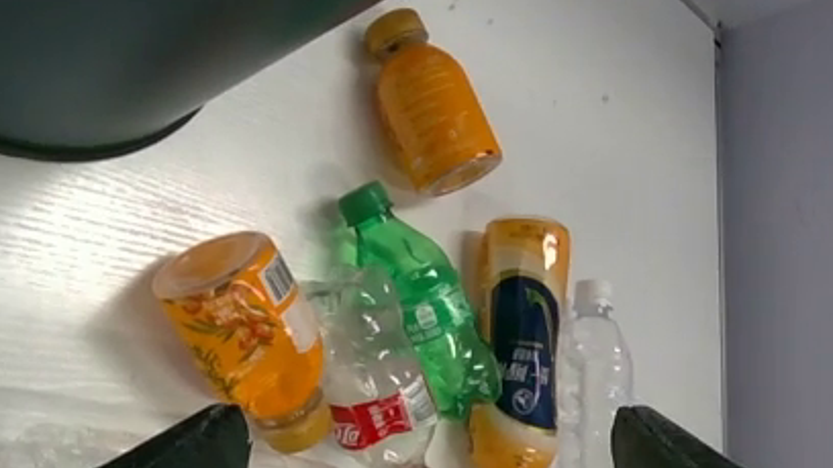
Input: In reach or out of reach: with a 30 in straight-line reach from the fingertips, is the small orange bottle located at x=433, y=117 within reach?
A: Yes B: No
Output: A
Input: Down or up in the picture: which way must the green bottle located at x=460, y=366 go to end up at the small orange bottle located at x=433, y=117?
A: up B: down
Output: A
